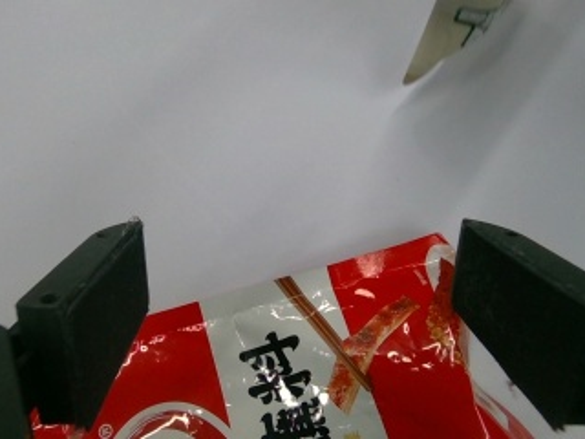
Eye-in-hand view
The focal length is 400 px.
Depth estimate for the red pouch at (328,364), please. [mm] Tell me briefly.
The red pouch at (328,364) is at a depth of 160 mm.
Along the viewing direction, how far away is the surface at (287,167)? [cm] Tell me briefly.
The estimated depth of the surface at (287,167) from the camera is 20.9 cm.
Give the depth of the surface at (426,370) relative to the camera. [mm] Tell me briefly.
The surface at (426,370) lies at roughly 154 mm from the camera.
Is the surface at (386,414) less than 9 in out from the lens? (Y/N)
Y
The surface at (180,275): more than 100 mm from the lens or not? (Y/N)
Y
